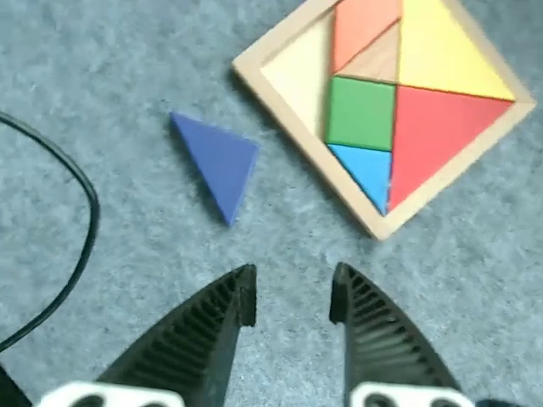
The distance between the lens and the spot at (159, 109) is 19.7 centimetres.
The spot at (327, 336) appears at a camera distance of 20.9 centimetres.
The distance separating the spot at (440, 264) and the spot at (473, 54) is roughly 11.6 centimetres.
The z-distance from the camera to the spot at (473, 54) is 20.7 centimetres.
In the real scene, the grey carpet at (103, 69) and the spot at (159, 109) are separated by 3.4 centimetres, point to point.
From the lens, the grey carpet at (103, 69) is about 19.3 centimetres away.
Going straight from the spot at (156, 190) to the spot at (303, 145) covers 7.9 centimetres.
The z-distance from the camera to the spot at (156, 190) is 19.7 centimetres.
